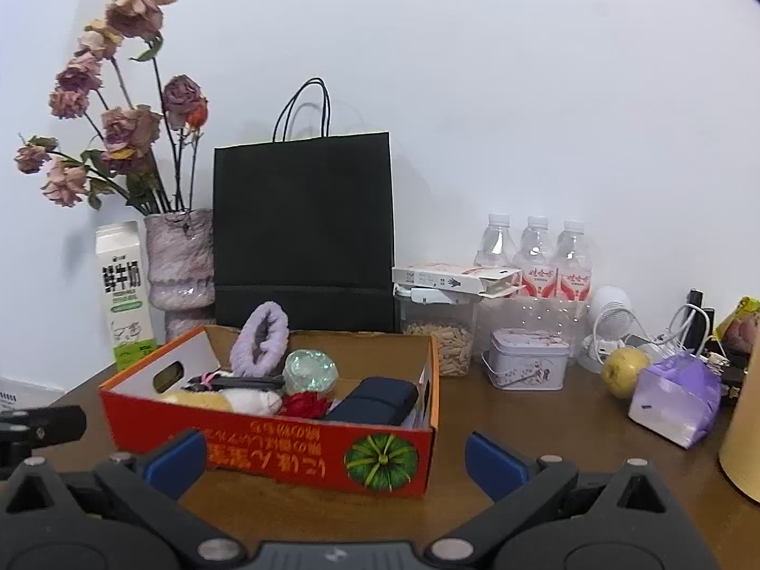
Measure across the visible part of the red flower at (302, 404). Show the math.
Physical size ≈ 4.8 cm
Edge pixels: (283, 402), (329, 407)
Size in the image = √((329 − 283)² + (407 − 402)²) = 46 px
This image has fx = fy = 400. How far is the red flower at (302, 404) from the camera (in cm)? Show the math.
Distance = focal length × physical size / size in the image = 400 × 4.8 / 46 = 41.7 cm
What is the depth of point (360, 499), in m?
0.310
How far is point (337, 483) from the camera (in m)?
0.316
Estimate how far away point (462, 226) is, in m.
0.567
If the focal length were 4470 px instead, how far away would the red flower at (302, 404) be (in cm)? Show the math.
Distance = focal length × physical size / size in the image = 4470 × 4.8 / 46 = 466.4 cm
